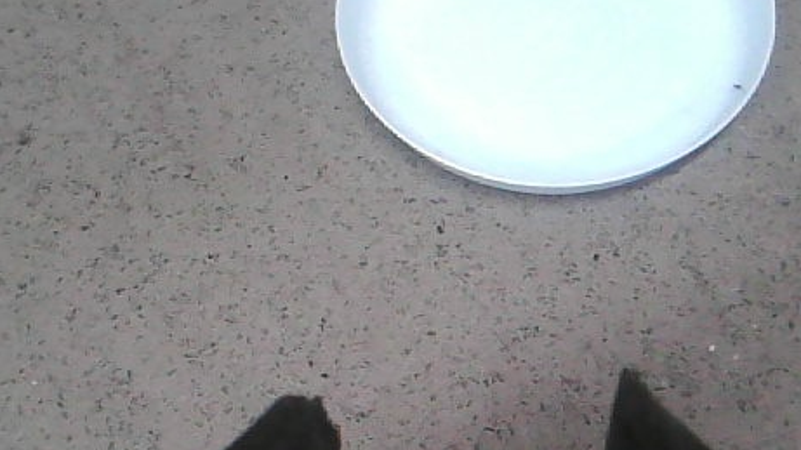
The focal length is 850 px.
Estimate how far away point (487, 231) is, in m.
0.333
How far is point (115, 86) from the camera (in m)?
0.375
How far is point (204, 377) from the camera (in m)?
0.311
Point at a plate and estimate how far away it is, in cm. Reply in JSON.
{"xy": [556, 39], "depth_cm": 37.0}
